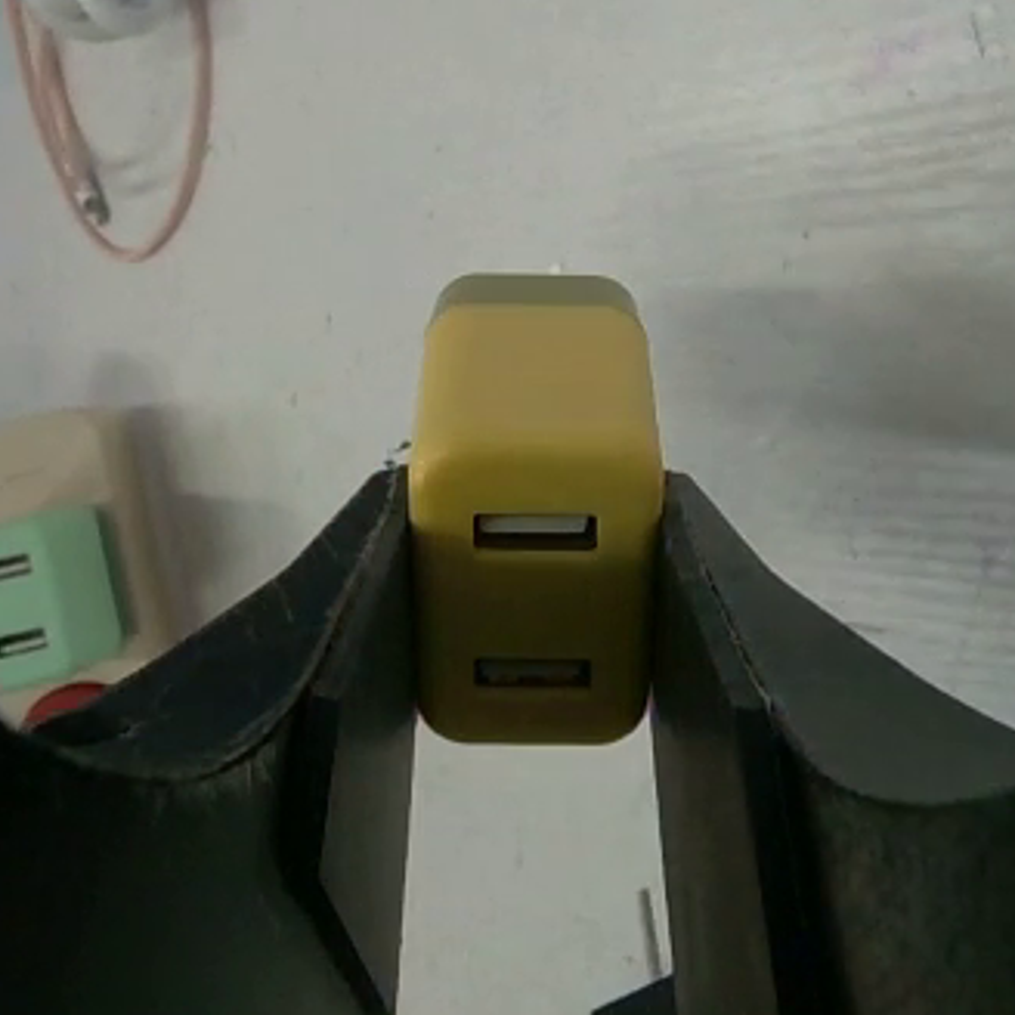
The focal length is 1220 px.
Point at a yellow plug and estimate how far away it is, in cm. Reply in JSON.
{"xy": [533, 468], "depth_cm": 12.4}
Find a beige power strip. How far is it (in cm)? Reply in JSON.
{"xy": [32, 462], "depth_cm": 32.4}
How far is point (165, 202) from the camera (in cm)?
33.6
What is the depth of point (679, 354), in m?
0.205
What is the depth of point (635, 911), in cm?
23.1
